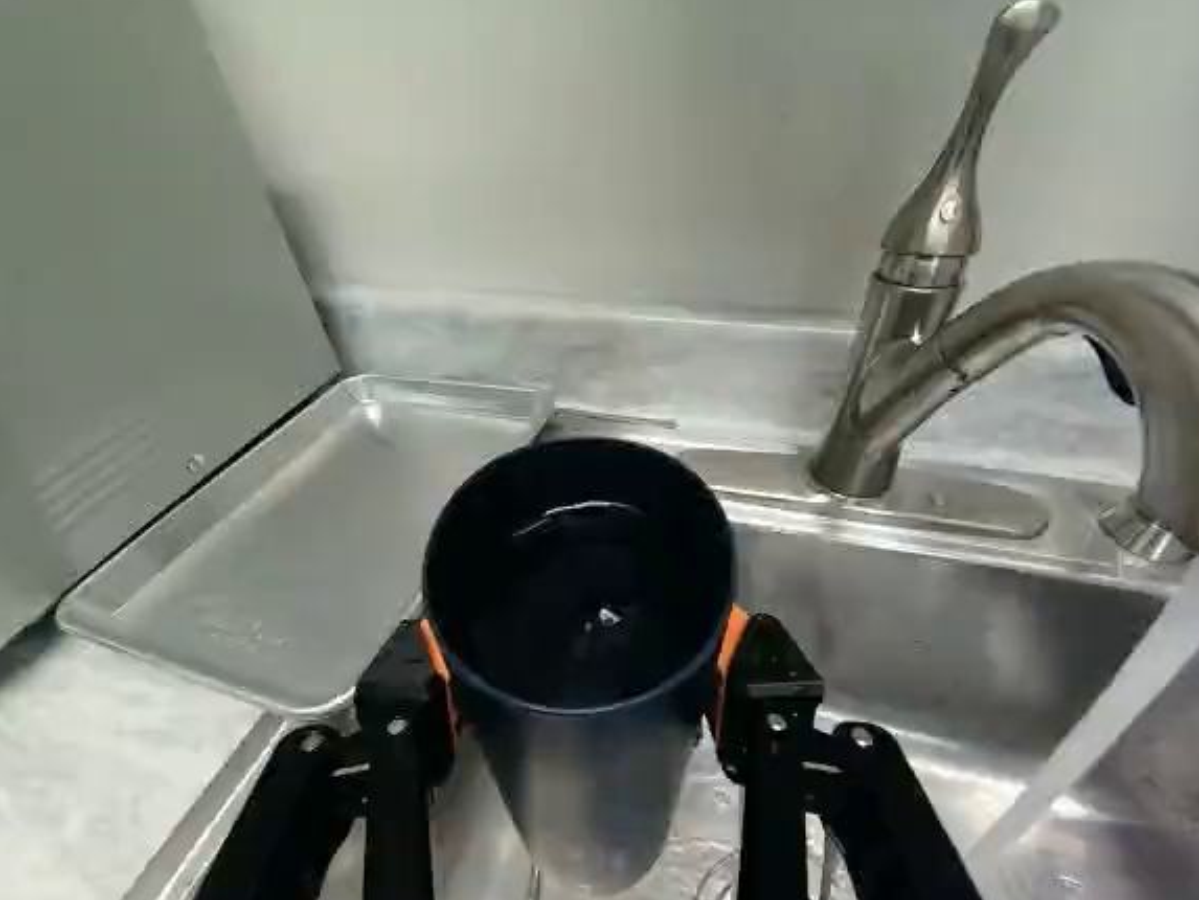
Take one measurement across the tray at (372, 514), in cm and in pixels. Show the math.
True span: about 32.8 cm
Endpoints: (180, 670), (528, 389)
Span in the image = sqrt((528 - 180)^2 + (670 - 389)^2) = 447 px
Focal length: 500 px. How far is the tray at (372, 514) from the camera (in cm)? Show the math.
Depth = focal length * true span / span in the image = 500 * 32.8 / 447 = 36.7 cm
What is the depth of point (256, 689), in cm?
28.2
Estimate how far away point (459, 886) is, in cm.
37.3
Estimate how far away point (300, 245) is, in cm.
50.2
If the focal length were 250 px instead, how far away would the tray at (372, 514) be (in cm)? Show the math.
Depth = focal length * true span / span in the image = 250 * 32.8 / 447 = 18.3 cm
